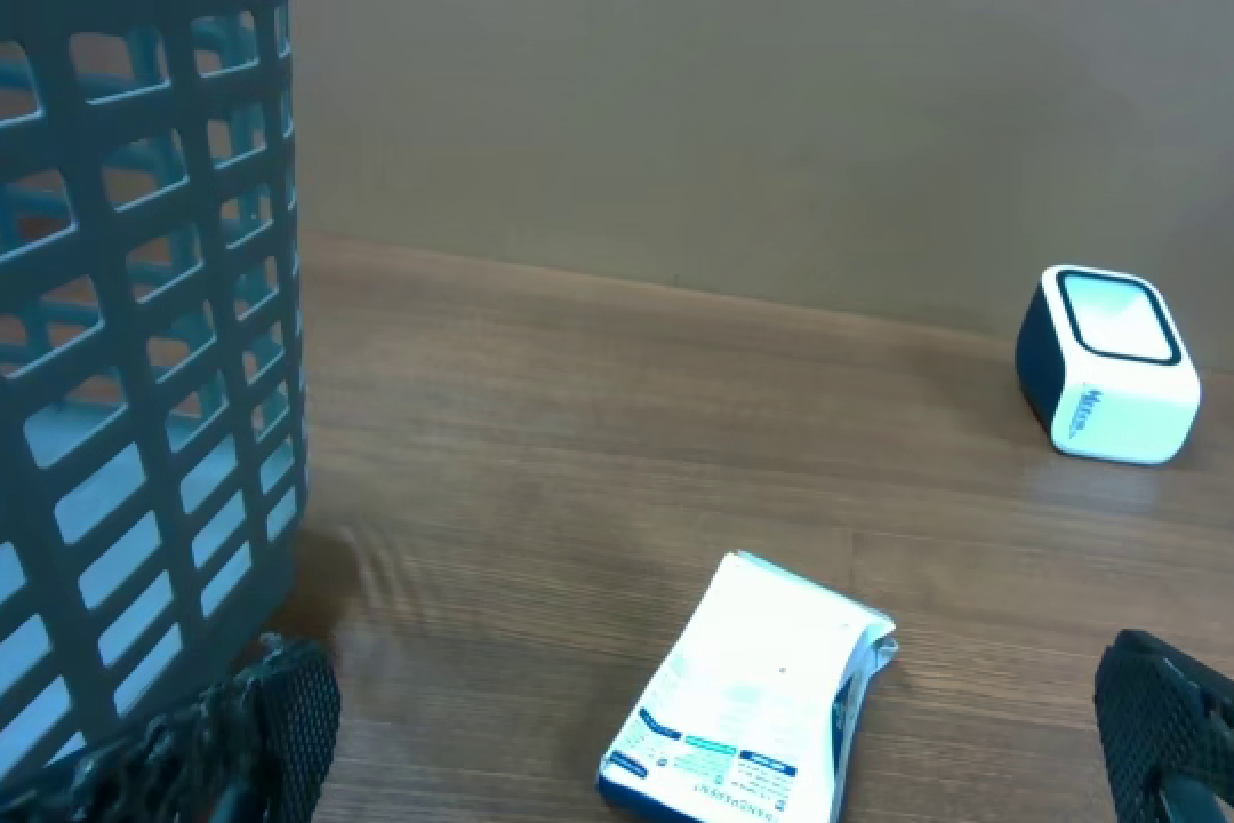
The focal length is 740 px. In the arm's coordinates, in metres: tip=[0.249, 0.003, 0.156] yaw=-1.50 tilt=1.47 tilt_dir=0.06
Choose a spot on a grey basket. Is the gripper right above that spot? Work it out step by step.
Grey basket: at (149, 430)
Spot straight below the gripper: below the picture
Error right in the picture ≈ -0.142 m
Error up in the picture ≈ 0.093 m
Picture right, in the arm's axes = (cos(yaw), sin(yaw)) = (cos(-1.50), sin(-1.50)) = (0.071, -0.997)
Picture up, in the arm's axes = (-sin(yaw), cos(yaw)) = (0.997, 0.071)
Move = error right · picture right + error up · picture up = -0.142 · (0.071, -0.997) + 0.093 · (0.997, 0.071) = (0.083, 0.148) m
New position = tip + move = (0.249, 0.003) + (0.083, 0.148) = (0.332, 0.151) m
Distance to move = √(0.083² + 0.148²) = 0.170 m
Lined up (within 0.02 m)? 0.170 ≥ 0.02, so no
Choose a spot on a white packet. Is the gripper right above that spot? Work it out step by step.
White packet: at (732, 744)
Spot straight below the gripper: below the picture
Error right in the picture ≈ 0.025 m
Error up in the picture ≈ 0.090 m
Picture right, in the arm's axes = (cos(yaw), sin(yaw)) = (cos(-1.50), sin(-1.50)) = (0.071, -0.997)
Picture up, in the arm's axes = (-sin(yaw), cos(yaw)) = (0.997, 0.071)
Move = error right · picture right + error up · picture up = 0.025 · (0.071, -0.997) + 0.090 · (0.997, 0.071) = (0.092, -0.019) m
New position = tip + move = (0.249, 0.003) + (0.092, -0.019) = (0.341, -0.016) m
Distance to move = √(0.092² + (-0.019)²) = 0.094 m
Lined up (within 0.02 m)? 0.094 ≥ 0.02, so no
